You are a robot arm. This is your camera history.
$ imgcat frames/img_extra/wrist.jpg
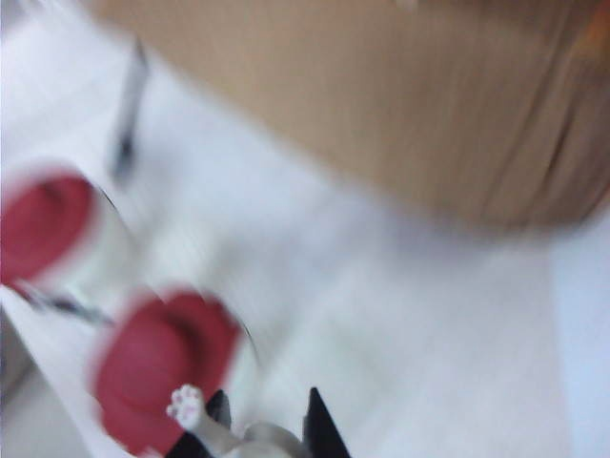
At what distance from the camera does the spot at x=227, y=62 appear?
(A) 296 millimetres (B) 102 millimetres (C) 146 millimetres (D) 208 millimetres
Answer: C
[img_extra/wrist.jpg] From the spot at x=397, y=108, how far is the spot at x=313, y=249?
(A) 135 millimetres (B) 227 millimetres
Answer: A
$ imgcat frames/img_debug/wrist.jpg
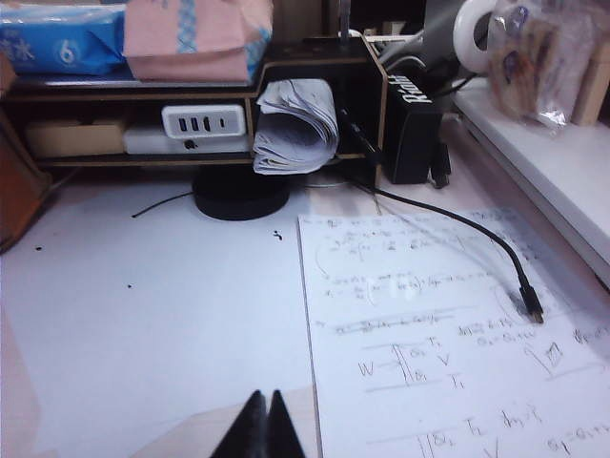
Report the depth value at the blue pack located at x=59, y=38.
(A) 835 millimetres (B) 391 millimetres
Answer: B
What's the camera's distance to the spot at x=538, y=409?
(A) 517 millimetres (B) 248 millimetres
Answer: B
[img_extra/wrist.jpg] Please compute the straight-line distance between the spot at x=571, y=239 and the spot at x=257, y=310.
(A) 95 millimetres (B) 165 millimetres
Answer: B
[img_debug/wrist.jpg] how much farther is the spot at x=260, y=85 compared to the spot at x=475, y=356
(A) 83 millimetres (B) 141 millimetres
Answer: B
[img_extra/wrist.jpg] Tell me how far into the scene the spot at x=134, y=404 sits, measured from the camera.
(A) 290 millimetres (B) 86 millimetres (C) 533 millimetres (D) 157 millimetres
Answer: D
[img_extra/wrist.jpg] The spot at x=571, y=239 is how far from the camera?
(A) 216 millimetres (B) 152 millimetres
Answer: A
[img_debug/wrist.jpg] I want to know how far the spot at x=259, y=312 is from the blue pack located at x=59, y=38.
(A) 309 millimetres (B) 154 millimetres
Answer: A
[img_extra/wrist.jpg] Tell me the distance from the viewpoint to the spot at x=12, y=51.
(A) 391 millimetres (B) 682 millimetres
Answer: A
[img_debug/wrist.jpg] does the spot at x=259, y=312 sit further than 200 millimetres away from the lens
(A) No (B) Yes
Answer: B
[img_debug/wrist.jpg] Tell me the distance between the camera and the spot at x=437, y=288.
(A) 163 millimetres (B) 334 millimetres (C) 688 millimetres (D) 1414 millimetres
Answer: B
